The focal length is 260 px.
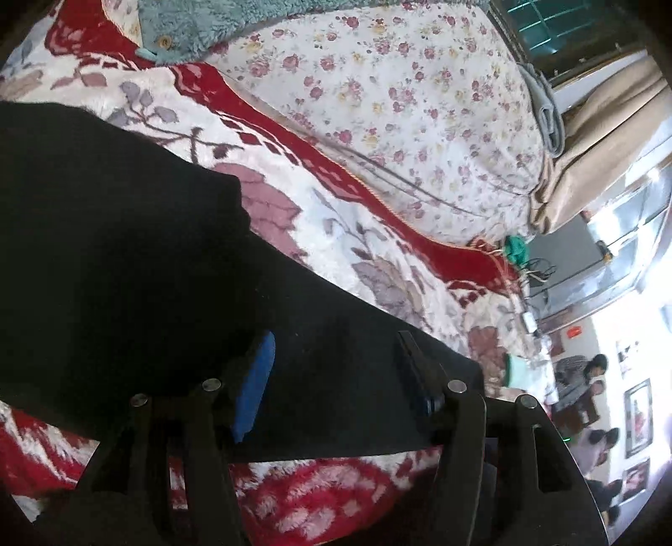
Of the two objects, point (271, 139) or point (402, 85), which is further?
point (402, 85)

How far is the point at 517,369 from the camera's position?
0.409 m

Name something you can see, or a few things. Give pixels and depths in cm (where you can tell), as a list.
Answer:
- black pants (125, 261): 8.8 cm
- beige curtain (596, 139)
- grey-green fleece (201, 25)

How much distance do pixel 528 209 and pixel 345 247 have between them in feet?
2.582

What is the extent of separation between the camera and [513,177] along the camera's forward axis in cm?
57.5

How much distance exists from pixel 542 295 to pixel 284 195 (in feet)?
4.118

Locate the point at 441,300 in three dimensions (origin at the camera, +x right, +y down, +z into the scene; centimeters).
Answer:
(18.7, 4.4, 41.6)

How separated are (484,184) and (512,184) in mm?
123

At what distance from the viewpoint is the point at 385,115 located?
39.4 cm

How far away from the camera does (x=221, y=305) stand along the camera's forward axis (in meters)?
0.118

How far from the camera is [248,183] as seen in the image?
197 mm

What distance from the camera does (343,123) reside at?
37.7cm

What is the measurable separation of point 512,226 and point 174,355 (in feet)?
2.920

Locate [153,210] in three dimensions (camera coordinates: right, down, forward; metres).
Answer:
(-0.091, -0.033, 0.105)

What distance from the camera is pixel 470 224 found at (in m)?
0.596

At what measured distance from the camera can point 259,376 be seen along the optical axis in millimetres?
92

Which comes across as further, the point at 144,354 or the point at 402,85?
the point at 402,85

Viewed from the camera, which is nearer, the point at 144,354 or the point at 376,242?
the point at 144,354
